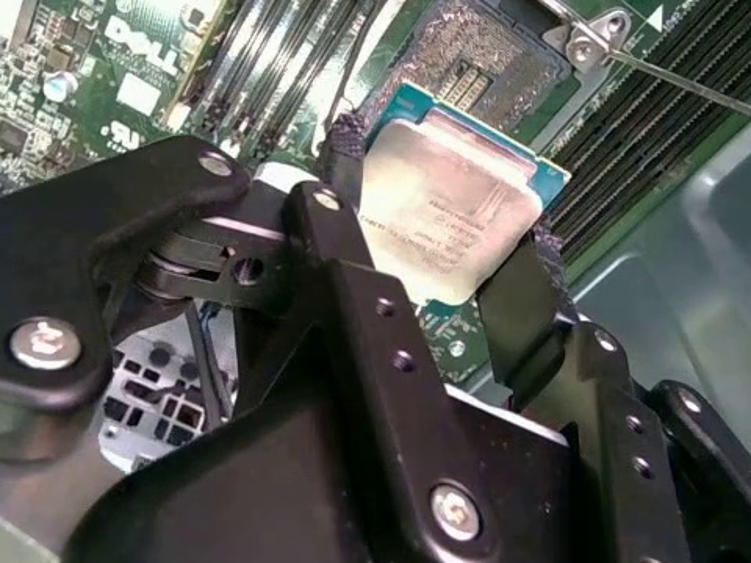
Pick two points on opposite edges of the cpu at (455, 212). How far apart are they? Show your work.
Physical size ≈ 4.3 cm
Opposite edges: (364, 152), (512, 250)
Apparent size = √((512 − 364)² + (250 − 152)²) = 178 px
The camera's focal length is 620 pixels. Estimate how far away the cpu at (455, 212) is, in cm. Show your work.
Distance from the camera = focal length × physical size / apparent size = 620 × 4.3 / 178 = 15.0 cm
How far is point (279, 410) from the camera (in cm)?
7.2
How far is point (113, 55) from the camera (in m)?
0.217
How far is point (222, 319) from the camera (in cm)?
30.6
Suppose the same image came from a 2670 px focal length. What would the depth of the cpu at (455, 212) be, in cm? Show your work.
Distance from the camera = focal length × physical size / apparent size = 2670 × 4.3 / 178 = 64.5 cm
